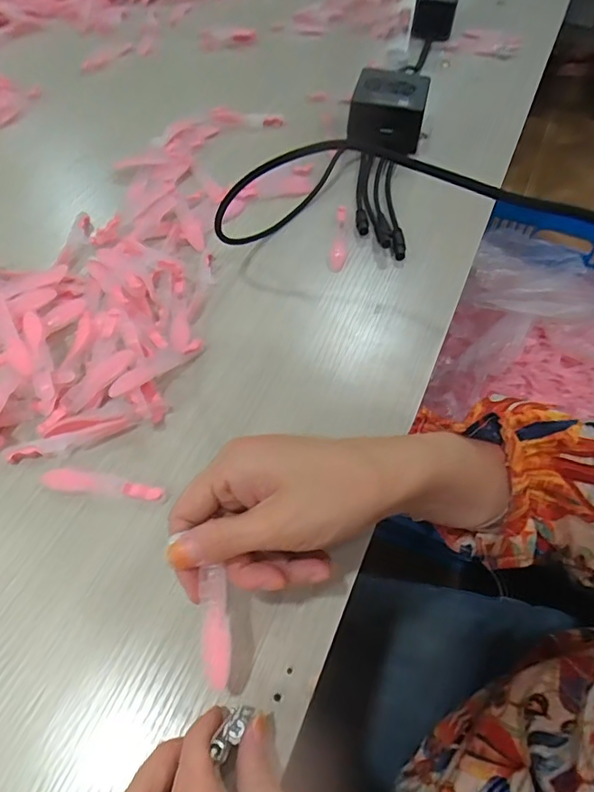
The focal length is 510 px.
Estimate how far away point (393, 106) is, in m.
0.515
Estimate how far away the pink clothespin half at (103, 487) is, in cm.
31.9
